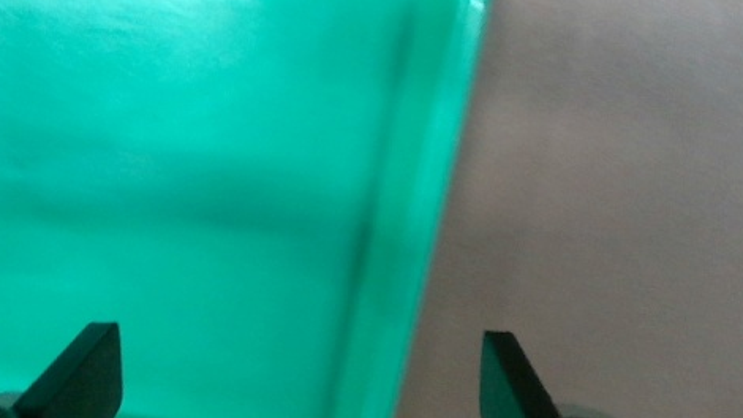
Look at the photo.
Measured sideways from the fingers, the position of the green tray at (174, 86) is 5 centimetres to the left.
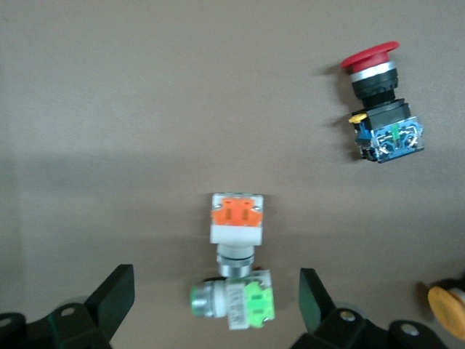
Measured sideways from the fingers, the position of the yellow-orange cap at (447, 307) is 17 centimetres to the right.
